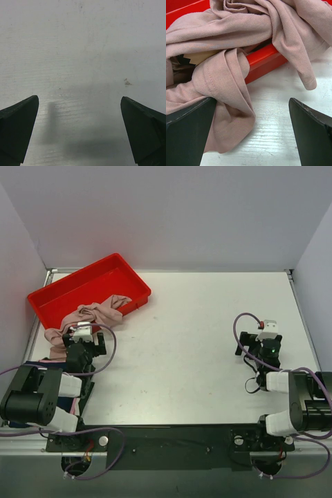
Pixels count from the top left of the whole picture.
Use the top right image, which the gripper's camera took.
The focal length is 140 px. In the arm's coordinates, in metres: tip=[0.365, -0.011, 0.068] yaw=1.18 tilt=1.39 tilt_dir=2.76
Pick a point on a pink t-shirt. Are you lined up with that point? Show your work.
Pink t-shirt: pixel (250, 31)
Where the gripper would land if lowered straight down: (251, 100)
Gap right in the image ≈ 0.002 m
Gap up in the image ≈ 0.051 m
Image right, in the arm's axes = (cos(yaw), sin(yaw)) = (cos(1.18), sin(1.18)) = (0.381, 0.925)
Image up, in the arm's axes = (-sin(yaw), cos(yaw)) = (-0.925, 0.381)
Move = gap right × image right + gap up × image up = 0.002 × (0.381, 0.925) + 0.051 × (-0.925, 0.381) = (-0.046, 0.021) m
Target = tip + move = (0.365, -0.011) + (-0.046, 0.021) = (0.319, 0.010) m
Distance to move = √((-0.046)² + 0.021²) = 0.051 m
Lined up (within 0.02 m)? 0.051 ≥ 0.02, so no
